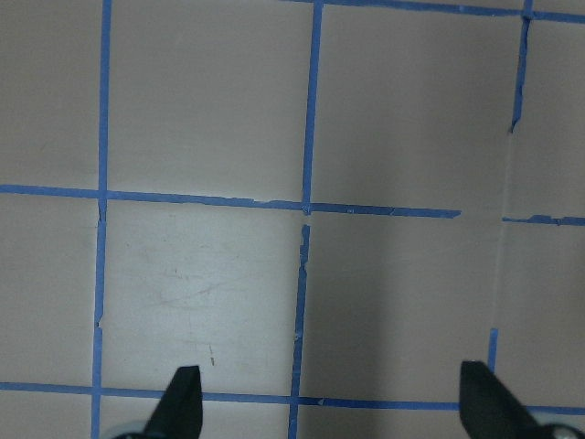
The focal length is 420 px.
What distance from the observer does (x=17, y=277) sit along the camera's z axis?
503mm

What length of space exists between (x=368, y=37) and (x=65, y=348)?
517 mm

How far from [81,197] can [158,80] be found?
0.538 ft

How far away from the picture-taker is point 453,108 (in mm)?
501

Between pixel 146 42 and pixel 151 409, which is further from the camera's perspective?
pixel 151 409

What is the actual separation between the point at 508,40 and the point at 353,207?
267 mm

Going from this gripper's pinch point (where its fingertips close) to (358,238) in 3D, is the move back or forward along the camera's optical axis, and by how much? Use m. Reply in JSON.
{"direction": "forward", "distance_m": 0.350}

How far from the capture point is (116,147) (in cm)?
49.4

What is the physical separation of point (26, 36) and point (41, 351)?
370 millimetres

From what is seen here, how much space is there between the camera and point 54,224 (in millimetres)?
499

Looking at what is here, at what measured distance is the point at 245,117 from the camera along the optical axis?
49.5cm

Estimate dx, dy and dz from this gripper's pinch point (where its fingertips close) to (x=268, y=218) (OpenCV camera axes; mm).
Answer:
(-44, -61, 345)

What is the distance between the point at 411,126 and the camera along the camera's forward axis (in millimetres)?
502

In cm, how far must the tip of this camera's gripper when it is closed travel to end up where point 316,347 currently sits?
37.2

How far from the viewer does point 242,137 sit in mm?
497

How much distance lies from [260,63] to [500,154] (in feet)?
0.998

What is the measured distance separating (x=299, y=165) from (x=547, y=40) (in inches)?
12.86

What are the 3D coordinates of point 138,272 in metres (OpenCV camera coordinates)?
(-0.187, 0.061, 0.506)

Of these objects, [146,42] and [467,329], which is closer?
[146,42]

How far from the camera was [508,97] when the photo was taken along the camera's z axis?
0.502m

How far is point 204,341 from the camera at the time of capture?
51.5 centimetres

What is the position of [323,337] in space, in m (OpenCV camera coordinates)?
(0.034, 0.141, 0.518)

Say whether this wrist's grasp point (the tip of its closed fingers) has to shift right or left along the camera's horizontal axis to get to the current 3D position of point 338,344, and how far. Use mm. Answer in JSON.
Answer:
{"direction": "right", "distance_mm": 41}

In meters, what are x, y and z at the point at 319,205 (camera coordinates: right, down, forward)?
(0.029, -0.019, 0.506)
